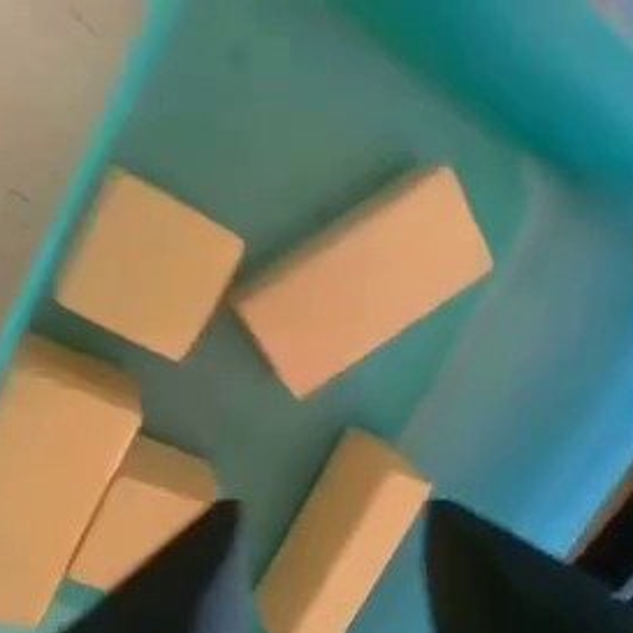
> Hit the orange block at (163, 490) from its right side, as seen in the image: would it move toward the picture's middle?
[1] no
[2] yes
1
> Suppose a tracker confused the two and placed the plain tan block at (399, 253) at the orange block at (163, 490)'s location. In the image, is its error toward the left or right?
[1] left
[2] right
1
